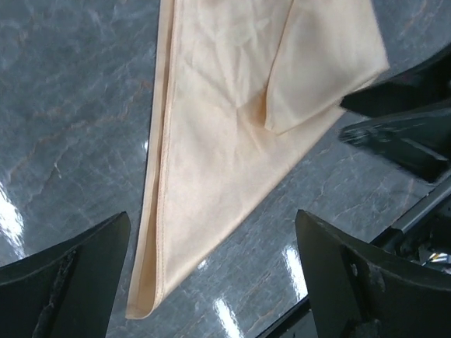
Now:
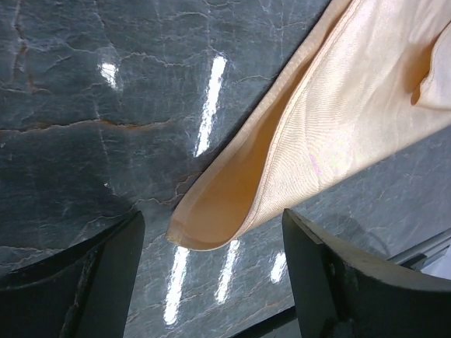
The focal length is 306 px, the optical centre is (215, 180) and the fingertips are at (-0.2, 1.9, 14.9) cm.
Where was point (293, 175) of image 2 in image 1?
[187, 244]
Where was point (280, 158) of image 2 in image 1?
[166, 240]
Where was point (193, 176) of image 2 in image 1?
[127, 276]
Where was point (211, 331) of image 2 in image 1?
out of view
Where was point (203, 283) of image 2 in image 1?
[183, 325]
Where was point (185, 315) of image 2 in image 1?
out of view
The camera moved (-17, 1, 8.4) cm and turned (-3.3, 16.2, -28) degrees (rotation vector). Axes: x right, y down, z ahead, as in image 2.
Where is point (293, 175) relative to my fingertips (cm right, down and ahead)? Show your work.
In image 1: (187, 244)
Lens distortion: small
With the camera's turn undone = (187, 244) rotated by (3.3, -16.2, 28) degrees = (74, 187)
Parallax in x = 74 − 293 = -219 px
Pixels from centre = 74 − 215 = -141 px
Depth = (focal length × move right − pixels from centre × move ahead) / parallax = (306 × (-17) − (-141) × 8.4) / (-219) = (-5202 − (-1184.4)) / (-219) = -4017.6 / (-219) = 18.3 cm
Right of the camera = (x − centre x) × depth / focal length = (293 − 215) × 18.3 / 306 = 4.7 cm
Down from the camera = (y − centre y) × depth / focal length = (175 − 180) × 18.3 / 306 = -0.3 cm
From the fingertips = (right, down, depth) − fingertips = (4.7, -0.3, 18.3) − (-0.2, 1.9, 14.9) = (4.9, -2.2, 3.4) cm
Would closing now pinch that exact spot? no
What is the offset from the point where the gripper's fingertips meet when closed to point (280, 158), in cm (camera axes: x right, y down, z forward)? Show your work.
In image 1: (166, 240)
Lens distortion: small
With the camera's turn undone = (166, 240) rotated by (3.3, -16.2, 28) degrees = (53, 173)
Parallax in x = 53 − 280 = -227 px
Pixels from centre = 53 − 215 = -162 px
Depth = (focal length × move right − pixels from centre × move ahead) / parallax = (306 × (-17) − (-162) × 8.4) / (-227) = (-5202 − (-1360.8)) / (-227) = -3841.2 / (-227) = 16.9 cm
Right of the camera = (x − centre x) × depth / focal length = (280 − 215) × 16.9 / 306 = 3.6 cm
Down from the camera = (y − centre y) × depth / focal length = (158 − 180) × 16.9 / 306 = -1.2 cm
From the fingertips = (right, down, depth) − fingertips = (3.6, -1.2, 16.9) − (-0.2, 1.9, 14.9) = (3.8, -3.1, 2.0) cm
Would closing now pinch that exact spot? no
